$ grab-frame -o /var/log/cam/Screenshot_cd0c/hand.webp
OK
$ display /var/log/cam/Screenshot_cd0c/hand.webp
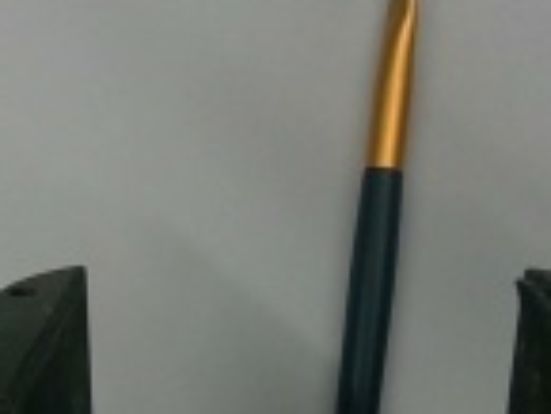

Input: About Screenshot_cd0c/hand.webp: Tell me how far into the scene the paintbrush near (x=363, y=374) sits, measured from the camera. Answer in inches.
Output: 6 inches
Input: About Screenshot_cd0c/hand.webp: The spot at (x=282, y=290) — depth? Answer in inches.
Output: 6 inches
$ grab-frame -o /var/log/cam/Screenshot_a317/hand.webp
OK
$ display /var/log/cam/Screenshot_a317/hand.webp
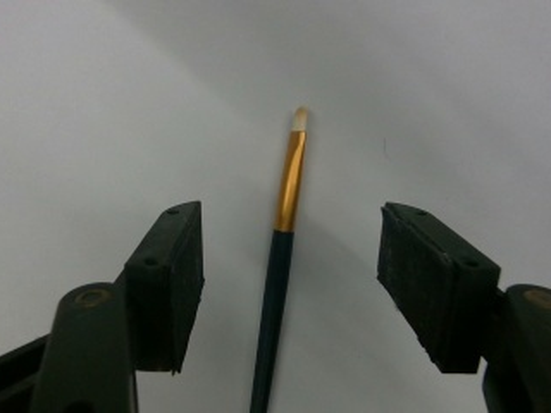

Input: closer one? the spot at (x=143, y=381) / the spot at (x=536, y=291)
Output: the spot at (x=536, y=291)
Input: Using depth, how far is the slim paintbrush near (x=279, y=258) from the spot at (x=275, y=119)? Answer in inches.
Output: 2 inches
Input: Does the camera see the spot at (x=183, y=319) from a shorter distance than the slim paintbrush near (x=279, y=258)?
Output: yep
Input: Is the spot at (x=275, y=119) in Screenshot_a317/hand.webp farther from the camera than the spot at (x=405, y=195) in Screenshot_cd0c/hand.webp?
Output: nope
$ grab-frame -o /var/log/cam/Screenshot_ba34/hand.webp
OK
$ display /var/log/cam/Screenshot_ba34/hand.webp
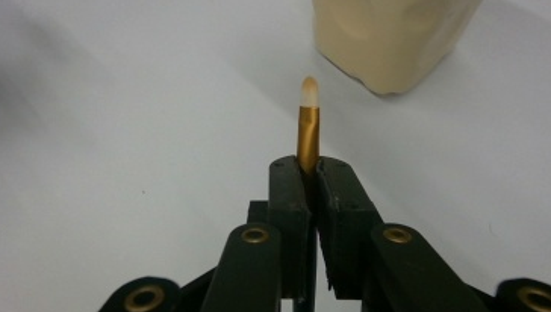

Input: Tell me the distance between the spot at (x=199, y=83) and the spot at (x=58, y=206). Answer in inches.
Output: 5 inches
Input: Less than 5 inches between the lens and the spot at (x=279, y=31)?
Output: nope
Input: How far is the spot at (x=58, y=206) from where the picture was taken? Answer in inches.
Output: 9 inches
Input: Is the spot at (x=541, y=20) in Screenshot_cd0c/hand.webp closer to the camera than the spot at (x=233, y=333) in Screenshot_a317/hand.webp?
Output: nope
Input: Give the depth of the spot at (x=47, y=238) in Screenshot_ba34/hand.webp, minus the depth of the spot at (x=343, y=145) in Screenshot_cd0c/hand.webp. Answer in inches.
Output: 2 inches
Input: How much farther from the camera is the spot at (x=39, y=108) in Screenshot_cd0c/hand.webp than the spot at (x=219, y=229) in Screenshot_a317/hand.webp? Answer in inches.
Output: 1 inch
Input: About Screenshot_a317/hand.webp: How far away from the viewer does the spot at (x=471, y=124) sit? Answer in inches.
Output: 5 inches
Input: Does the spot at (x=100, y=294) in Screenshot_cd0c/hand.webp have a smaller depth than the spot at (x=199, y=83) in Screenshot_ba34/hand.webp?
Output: yep
